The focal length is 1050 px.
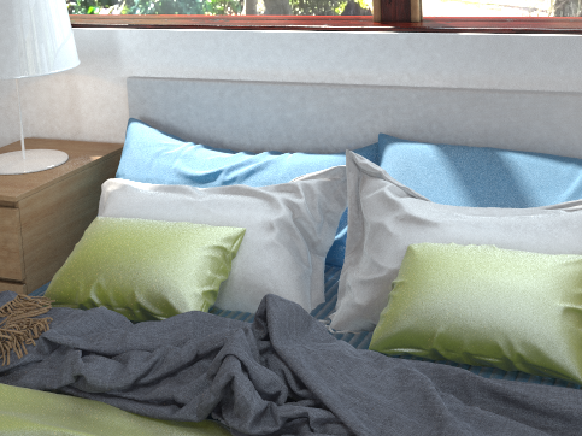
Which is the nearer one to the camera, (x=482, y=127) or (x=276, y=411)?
(x=276, y=411)

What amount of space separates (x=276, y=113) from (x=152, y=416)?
141cm

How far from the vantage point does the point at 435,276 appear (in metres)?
2.42

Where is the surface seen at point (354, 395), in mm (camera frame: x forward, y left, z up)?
(1995, -115, -316)

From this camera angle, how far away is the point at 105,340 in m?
2.27

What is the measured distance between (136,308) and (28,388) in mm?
442

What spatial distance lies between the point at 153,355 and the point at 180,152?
1.13 meters

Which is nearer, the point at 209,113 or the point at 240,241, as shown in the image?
the point at 240,241

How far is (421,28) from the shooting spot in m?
3.06

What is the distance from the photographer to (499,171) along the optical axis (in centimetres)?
287

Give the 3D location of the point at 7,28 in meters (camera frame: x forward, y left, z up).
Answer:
(3.08, 0.85, 0.56)

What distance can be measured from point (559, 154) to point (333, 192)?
65 centimetres

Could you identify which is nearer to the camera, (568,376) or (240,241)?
(568,376)

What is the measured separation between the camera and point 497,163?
9.47 ft

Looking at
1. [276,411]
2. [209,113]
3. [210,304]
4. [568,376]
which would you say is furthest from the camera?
[209,113]

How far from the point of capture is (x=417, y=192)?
2901 mm

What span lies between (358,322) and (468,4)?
1.09 metres

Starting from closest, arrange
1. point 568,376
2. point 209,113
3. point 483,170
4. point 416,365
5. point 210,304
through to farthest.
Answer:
point 416,365, point 568,376, point 210,304, point 483,170, point 209,113

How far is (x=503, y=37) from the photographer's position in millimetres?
2957

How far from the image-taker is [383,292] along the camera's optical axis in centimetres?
255

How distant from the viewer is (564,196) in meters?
2.77

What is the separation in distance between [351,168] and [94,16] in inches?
52.8

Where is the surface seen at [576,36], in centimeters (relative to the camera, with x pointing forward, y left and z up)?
(288, -79, 50)
